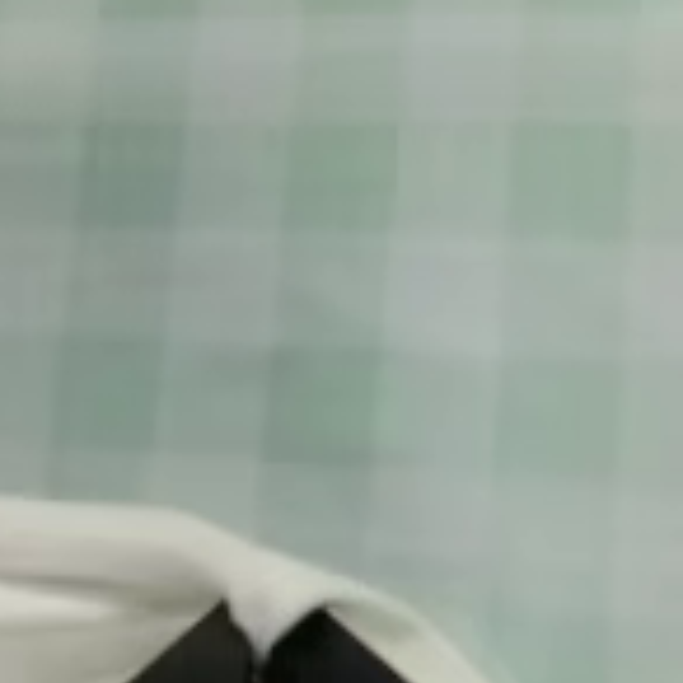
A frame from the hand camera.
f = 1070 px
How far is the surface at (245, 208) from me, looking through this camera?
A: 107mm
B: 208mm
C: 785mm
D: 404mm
D
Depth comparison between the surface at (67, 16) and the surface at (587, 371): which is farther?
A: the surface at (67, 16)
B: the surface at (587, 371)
A
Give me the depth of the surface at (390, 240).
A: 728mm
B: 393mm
B
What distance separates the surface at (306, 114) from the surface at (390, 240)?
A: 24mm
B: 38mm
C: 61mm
C
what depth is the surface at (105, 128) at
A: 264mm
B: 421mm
B
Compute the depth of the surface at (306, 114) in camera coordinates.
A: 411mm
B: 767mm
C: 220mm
A
